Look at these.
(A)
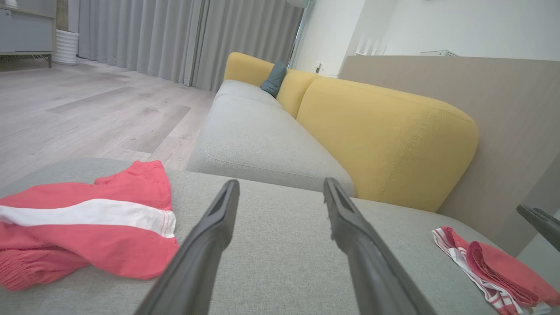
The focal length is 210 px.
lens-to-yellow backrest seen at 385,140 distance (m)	0.73
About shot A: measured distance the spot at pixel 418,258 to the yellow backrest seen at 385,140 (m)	0.46
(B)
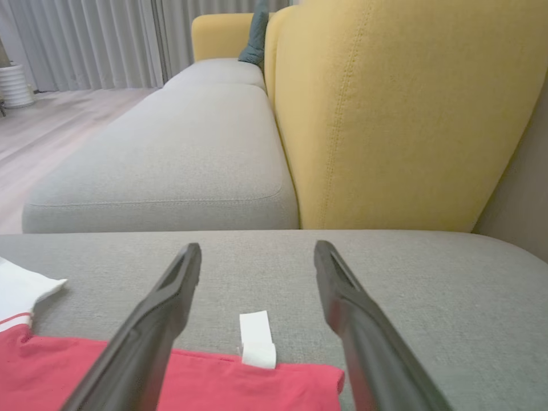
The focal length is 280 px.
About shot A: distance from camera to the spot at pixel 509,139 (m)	0.65
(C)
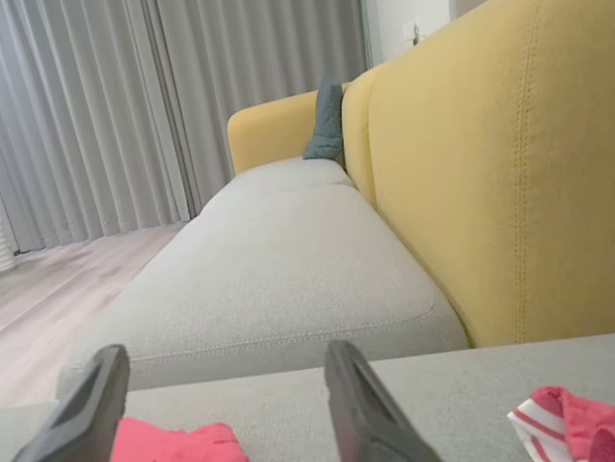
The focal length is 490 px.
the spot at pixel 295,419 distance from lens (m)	0.34
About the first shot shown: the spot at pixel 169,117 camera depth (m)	1.78
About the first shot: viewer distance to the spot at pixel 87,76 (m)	2.17
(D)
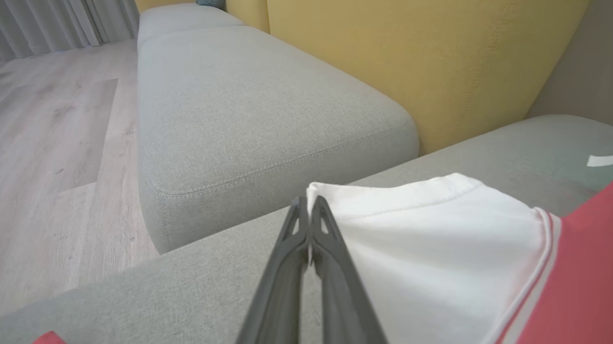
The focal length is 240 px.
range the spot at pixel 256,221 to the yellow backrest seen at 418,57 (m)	0.50
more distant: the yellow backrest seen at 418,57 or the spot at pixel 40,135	spot at pixel 40,135
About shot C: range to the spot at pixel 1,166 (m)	3.69
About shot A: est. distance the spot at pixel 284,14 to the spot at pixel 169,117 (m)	2.61
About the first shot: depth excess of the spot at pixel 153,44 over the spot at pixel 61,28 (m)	0.71
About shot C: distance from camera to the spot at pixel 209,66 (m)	3.66
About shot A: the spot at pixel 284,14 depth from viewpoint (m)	3.23
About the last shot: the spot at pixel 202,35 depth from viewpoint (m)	0.98
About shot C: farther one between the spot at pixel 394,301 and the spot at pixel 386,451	spot at pixel 394,301
